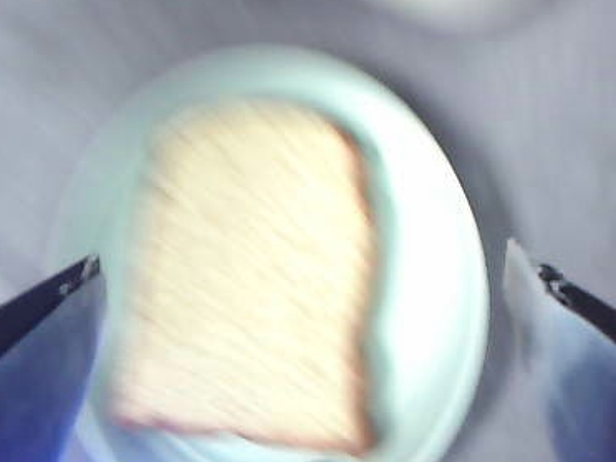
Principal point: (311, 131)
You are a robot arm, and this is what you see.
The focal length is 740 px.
vector from the fingertips to the bread, camera axes (x right, y down, z forward), in centimetres?
Answer: (-4.9, 2.1, 22.0)
